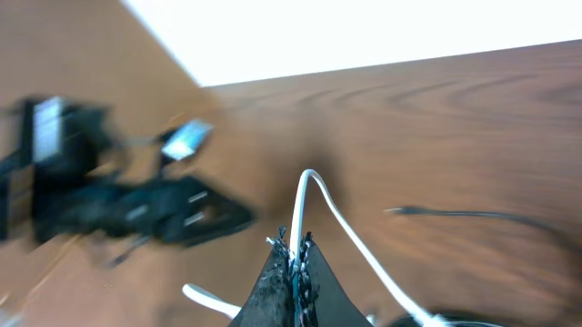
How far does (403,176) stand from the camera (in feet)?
1.297

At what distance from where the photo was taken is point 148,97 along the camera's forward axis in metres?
0.883

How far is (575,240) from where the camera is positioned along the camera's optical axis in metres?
0.264

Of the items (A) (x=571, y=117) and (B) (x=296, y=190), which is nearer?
(A) (x=571, y=117)

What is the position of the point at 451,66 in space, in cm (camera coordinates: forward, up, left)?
(47.1, 15.4, -26.3)

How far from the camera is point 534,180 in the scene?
0.310 meters

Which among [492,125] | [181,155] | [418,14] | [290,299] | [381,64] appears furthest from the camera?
[381,64]

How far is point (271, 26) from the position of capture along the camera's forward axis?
63.2cm

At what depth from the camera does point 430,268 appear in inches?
12.20

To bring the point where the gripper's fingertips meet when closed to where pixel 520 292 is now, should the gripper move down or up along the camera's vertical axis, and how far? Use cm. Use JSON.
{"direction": "down", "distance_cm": 8.1}

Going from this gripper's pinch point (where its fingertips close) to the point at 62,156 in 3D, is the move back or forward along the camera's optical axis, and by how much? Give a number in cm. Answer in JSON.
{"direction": "forward", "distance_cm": 15.4}

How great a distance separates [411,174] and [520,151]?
121 millimetres

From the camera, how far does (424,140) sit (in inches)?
16.25

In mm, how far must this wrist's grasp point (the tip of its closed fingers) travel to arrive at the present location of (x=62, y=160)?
249

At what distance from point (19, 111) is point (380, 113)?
0.451 metres

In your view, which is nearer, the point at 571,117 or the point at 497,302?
the point at 497,302

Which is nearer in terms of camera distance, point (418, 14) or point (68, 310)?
point (418, 14)

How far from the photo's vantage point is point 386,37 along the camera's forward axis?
51.6cm

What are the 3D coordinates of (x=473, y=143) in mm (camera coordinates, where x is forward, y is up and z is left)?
(372, 23, -235)

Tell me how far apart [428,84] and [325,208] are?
0.858 feet

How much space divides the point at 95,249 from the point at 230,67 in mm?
580

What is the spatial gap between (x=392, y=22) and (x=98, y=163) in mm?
473

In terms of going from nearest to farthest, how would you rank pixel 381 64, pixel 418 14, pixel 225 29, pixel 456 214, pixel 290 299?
1. pixel 290 299
2. pixel 456 214
3. pixel 418 14
4. pixel 381 64
5. pixel 225 29

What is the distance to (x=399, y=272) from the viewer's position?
0.323 m

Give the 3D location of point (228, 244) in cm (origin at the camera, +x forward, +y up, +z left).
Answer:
(48.5, -13.6, 9.8)

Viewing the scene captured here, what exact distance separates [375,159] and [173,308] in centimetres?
38.9

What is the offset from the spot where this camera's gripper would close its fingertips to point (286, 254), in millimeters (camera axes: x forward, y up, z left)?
(-5, 7, 0)
